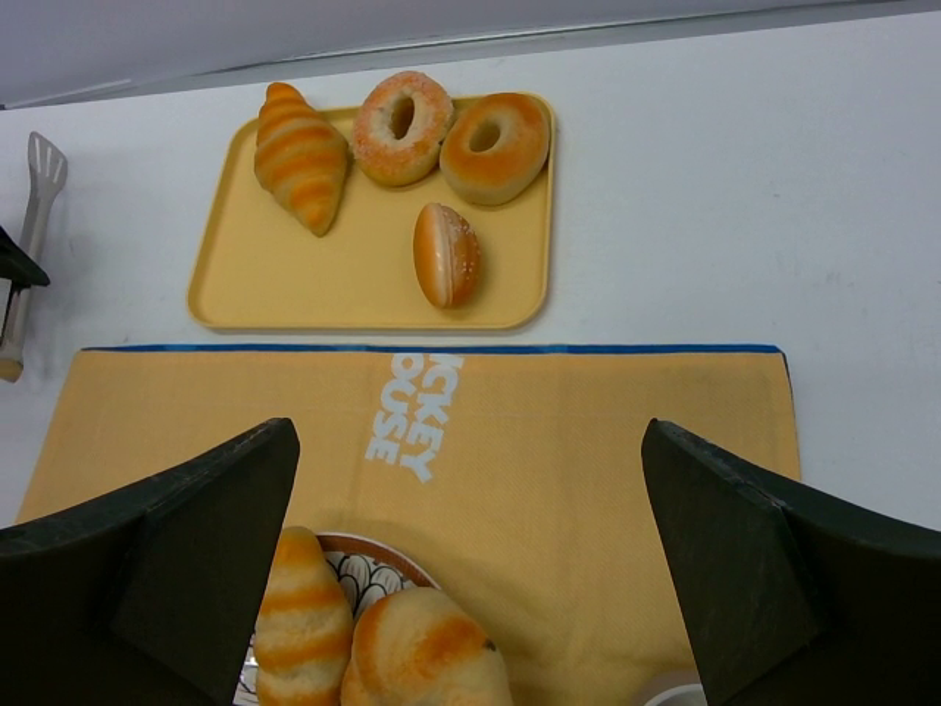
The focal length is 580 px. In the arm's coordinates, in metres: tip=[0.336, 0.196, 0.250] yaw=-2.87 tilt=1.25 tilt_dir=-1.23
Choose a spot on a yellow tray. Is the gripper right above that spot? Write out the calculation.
Yellow tray: at (266, 275)
Where the gripper would land: (550, 523)
Offset right in the image ≈ -0.229 m
Offset up in the image ≈ 0.209 m
Image right, in the arm's axes = (cos(yaw), sin(yaw)) = (cos(-2.87), sin(-2.87)) = (-0.963, -0.268)
Image up, in the arm's axes = (-sin(yaw), cos(yaw)) = (0.268, -0.963)
Move = offset right * image right + offset up * image up = -0.229 * (-0.963, -0.268) + 0.209 * (0.268, -0.963) = (0.277, -0.140) m
Goal = tip + move = (0.336, 0.196) + (0.277, -0.140) = (0.613, 0.056) m
Length of the move = sqrt(0.277^2 + (-0.140)^2) = 0.310 m
Lined up (within 0.02 m)? 0.310 >= 0.02, so no
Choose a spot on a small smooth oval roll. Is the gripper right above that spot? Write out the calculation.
Small smooth oval roll: at (446, 246)
Where the gripper would land: (550, 523)
Offset right in the image ≈ -0.059 m
Offset up in the image ≈ 0.186 m
Image right, in the arm's axes = (cos(yaw), sin(yaw)) = (cos(-2.87), sin(-2.87)) = (-0.963, -0.268)
Image up, in the arm's axes = (-sin(yaw), cos(yaw)) = (0.268, -0.963)
Move = offset right * image right + offset up * image up = -0.059 * (-0.963, -0.268) + 0.186 * (0.268, -0.963) = (0.107, -0.163) m
Goal = tip + move = (0.336, 0.196) + (0.107, -0.163) = (0.443, 0.033) m
Length of the move = sqrt(0.107^2 + (-0.163)^2) = 0.195 m
Lined up (within 0.02 m)? 0.195 >= 0.02, so no
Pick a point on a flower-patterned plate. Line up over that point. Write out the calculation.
Flower-patterned plate: at (371, 569)
Where the gripper would land: (550, 523)
Offset right in the image ≈ -0.114 m
Offset up in the image ≈ -0.028 m
Image right, in the arm's axes = (cos(yaw), sin(yaw)) = (cos(-2.87), sin(-2.87)) = (-0.963, -0.268)
Image up, in the arm's axes = (-sin(yaw), cos(yaw)) = (0.268, -0.963)
Move = offset right * image right + offset up * image up = -0.114 * (-0.963, -0.268) + (-0.028) * (0.268, -0.963) = (0.102, 0.058) m
Goal = tip + move = (0.336, 0.196) + (0.102, 0.058) = (0.438, 0.254) m
Length of the move = sqrt(0.102^2 + 0.058^2) = 0.117 m
Lined up to begin with (within 0.02 m)? 0.117 >= 0.02, so no
